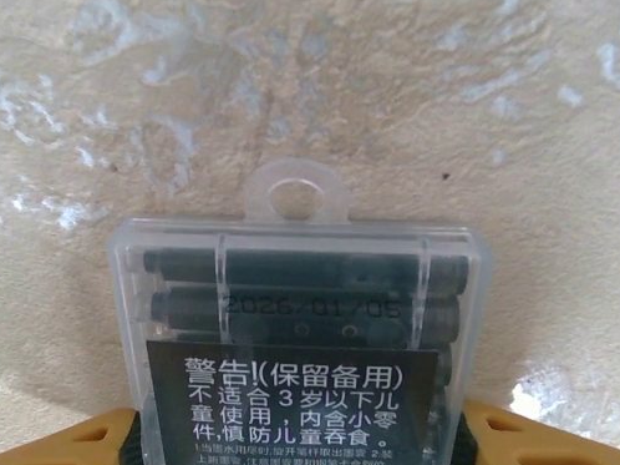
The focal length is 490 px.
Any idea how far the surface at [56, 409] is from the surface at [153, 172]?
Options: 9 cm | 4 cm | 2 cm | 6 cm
6 cm
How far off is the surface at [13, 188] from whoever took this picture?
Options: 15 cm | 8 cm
8 cm
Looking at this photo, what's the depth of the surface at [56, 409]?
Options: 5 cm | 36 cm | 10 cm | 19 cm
10 cm
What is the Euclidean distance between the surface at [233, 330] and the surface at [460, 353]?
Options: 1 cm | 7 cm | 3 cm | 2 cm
3 cm
